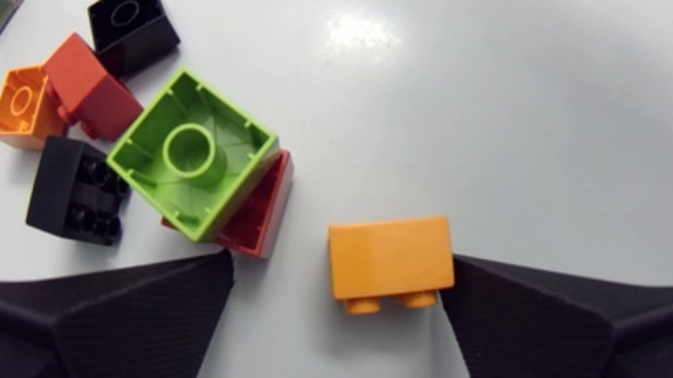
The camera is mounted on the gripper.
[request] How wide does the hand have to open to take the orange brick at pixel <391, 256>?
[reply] 19mm.
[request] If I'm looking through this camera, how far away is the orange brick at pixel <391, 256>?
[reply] 92mm.
